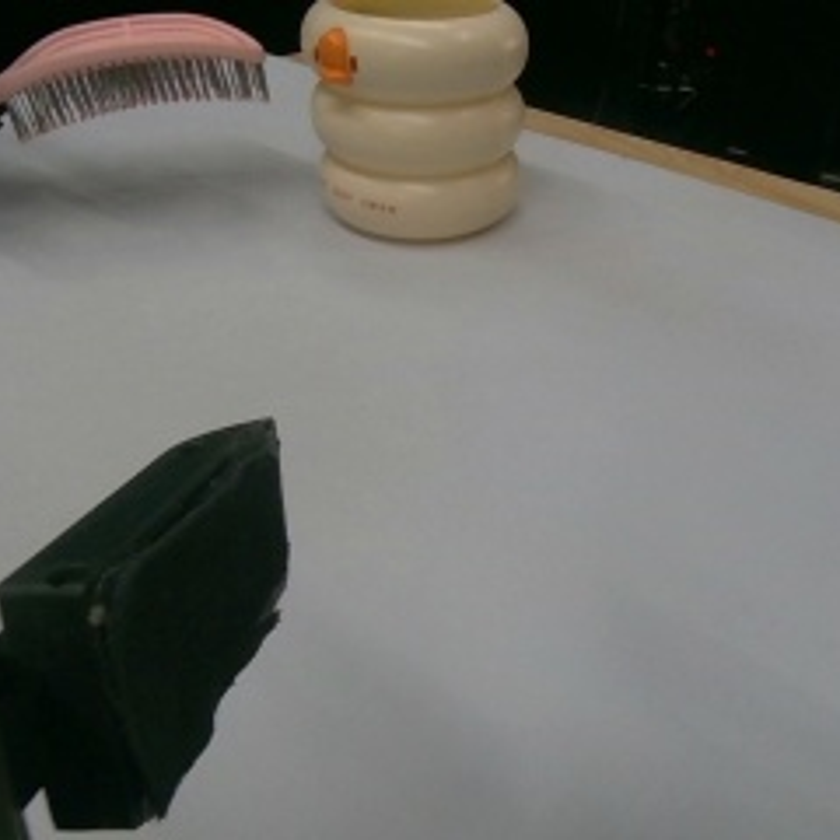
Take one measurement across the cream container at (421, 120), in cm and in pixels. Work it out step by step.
True size ≈ 9.6 cm
Edges: (313, 120), (523, 120)
Size in the image = 523 − 313 = 210 px
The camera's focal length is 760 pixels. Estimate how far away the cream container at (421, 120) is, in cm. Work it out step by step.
Depth = focal length × true size / size in the image = 760 × 9.6 / 210 = 34.7 cm
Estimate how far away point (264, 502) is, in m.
0.082
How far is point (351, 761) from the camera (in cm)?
17.0
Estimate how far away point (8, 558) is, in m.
0.210
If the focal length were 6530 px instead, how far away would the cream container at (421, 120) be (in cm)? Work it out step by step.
Depth = focal length × true size / size in the image = 6530 × 9.6 / 210 = 298.5 cm
